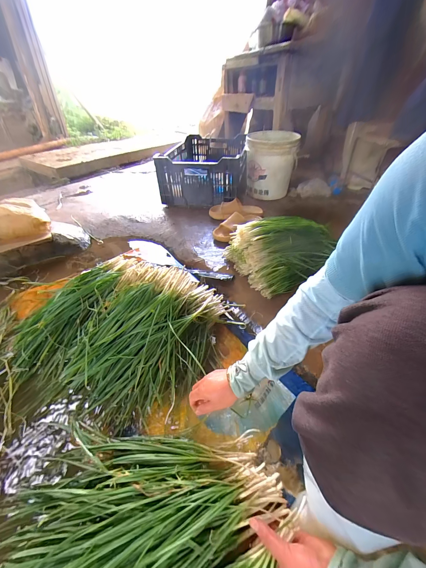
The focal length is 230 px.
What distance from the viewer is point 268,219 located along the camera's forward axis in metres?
0.744

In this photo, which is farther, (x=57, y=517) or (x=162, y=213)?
(x=162, y=213)

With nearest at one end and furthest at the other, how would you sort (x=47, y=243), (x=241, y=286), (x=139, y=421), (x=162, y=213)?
(x=139, y=421) → (x=241, y=286) → (x=47, y=243) → (x=162, y=213)

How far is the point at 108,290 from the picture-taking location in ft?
2.392

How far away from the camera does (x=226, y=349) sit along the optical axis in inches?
26.10

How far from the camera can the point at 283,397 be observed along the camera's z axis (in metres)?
0.542

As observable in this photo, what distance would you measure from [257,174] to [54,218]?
1.056 m

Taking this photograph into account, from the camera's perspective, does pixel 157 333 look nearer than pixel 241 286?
Yes

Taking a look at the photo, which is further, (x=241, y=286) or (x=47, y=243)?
(x=47, y=243)

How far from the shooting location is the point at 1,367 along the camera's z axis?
1.942ft

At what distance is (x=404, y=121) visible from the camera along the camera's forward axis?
0.934 meters

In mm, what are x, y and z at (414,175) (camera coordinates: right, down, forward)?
(148, -80, 171)

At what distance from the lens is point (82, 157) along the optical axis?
1.925 meters

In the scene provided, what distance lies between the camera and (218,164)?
3.491 ft

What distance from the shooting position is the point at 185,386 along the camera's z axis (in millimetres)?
567

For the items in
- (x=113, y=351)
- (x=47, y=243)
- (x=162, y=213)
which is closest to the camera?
(x=113, y=351)

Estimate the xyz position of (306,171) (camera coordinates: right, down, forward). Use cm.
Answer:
(65.5, -78.8, 162.5)

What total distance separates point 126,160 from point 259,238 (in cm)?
199.5

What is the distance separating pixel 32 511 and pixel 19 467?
0.088 metres

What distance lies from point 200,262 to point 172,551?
0.732m

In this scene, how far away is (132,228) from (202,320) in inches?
26.30

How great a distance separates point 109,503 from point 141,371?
23.6cm

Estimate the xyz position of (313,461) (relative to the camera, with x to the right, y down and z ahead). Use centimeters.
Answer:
(10.7, 18.9, 24.8)
